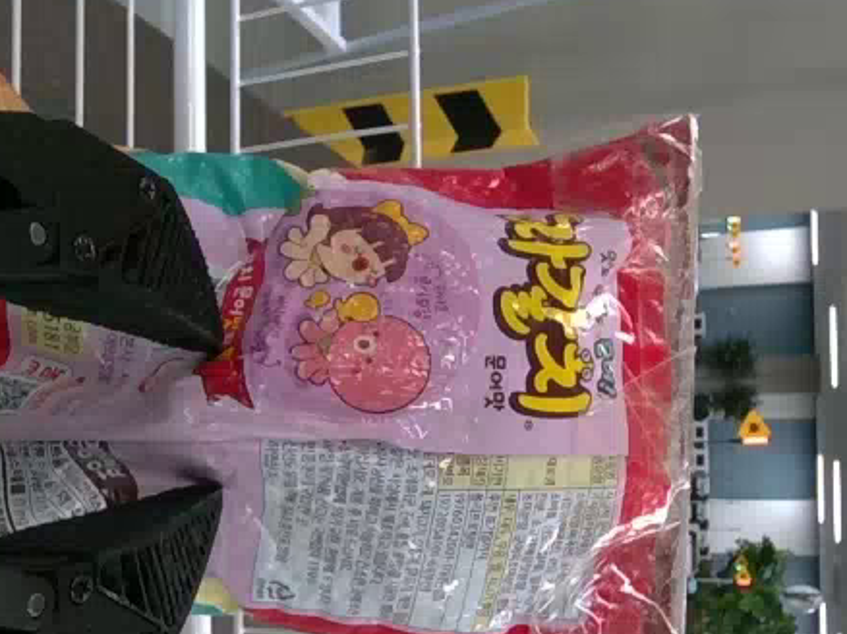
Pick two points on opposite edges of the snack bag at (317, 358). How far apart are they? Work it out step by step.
Actual size ~ 13.2 cm
Edges: (309, 631), (323, 170)
Size in pixels = sqrt((323 - 309)**2 + (631 - 170)**2) = 461 px
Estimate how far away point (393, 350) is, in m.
0.193
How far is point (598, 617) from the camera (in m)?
0.230
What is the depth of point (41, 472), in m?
0.182
